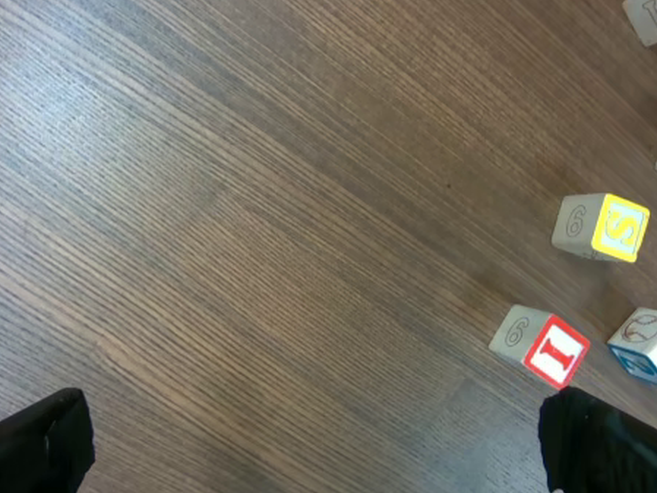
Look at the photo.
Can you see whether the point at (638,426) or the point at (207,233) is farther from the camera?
The point at (207,233)
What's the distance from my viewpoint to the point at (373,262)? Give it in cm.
24.6 cm
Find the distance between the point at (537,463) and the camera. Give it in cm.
27.3 cm
